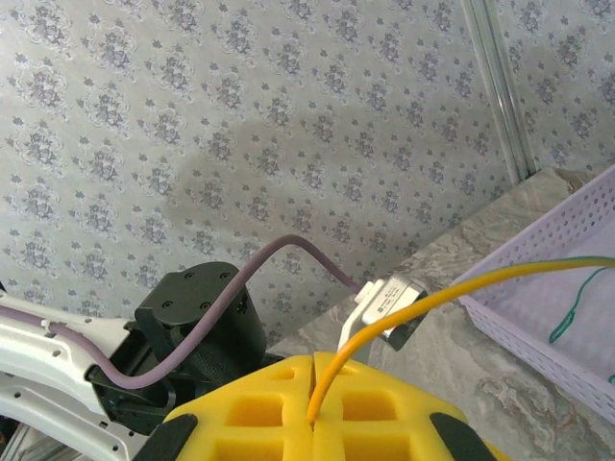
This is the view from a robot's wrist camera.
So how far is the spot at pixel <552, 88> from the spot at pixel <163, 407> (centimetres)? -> Straight line: 75.5 centimetres.
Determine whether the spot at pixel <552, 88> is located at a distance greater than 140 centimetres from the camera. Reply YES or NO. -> NO
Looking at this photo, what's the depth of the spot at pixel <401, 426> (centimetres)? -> That's 6.0 centimetres.
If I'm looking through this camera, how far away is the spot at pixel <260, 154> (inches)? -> I'd say 25.7 inches.
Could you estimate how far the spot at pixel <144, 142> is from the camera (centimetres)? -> Somewhere near 59.9 centimetres.
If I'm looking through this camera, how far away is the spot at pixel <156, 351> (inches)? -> About 9.7 inches from the camera.
